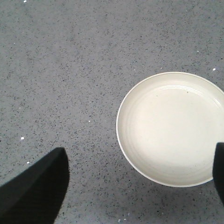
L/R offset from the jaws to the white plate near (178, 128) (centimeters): right 6.6
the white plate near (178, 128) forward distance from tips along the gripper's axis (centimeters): 23.6
